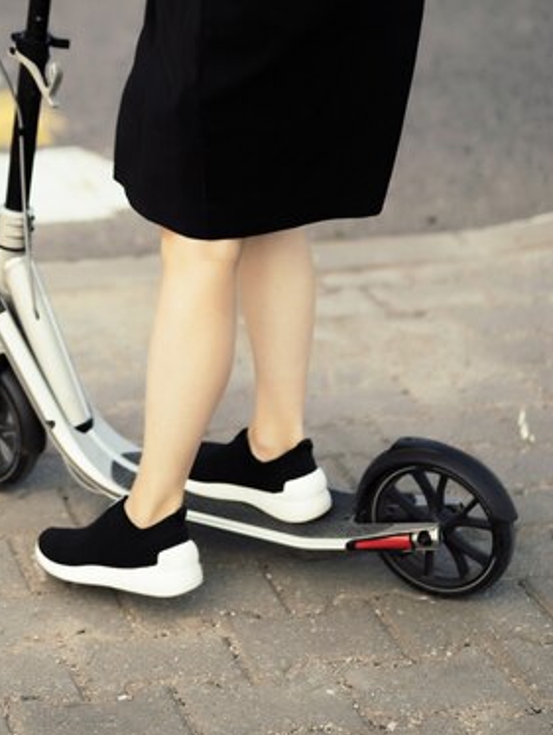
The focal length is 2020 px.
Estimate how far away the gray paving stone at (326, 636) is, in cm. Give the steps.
Edge pixels: (237, 648), (390, 638)
True size ≈ 27.7 cm
Apparent size = √((390 - 237)² + (648 - 638)²) = 153 px
Depth = focal length · true size / apparent size = 2020 · 27.7 / 153 = 365.7 cm
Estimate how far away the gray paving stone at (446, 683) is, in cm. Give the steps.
Edge pixels: (354, 698), (510, 681)
True size ≈ 27.0 cm
Apparent size = √((510 - 354)² + (698 - 681)²) = 157 px
Depth = focal length · true size / apparent size = 2020 · 27.0 / 157 = 347.4 cm
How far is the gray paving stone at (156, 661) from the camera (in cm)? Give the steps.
Edge pixels: (71, 673), (235, 659)
True size ≈ 29.0 cm
Apparent size = √((235 - 71)² + (673 - 659)²) = 165 px
Depth = focal length · true size / apparent size = 2020 · 29.0 / 165 = 355.0 cm
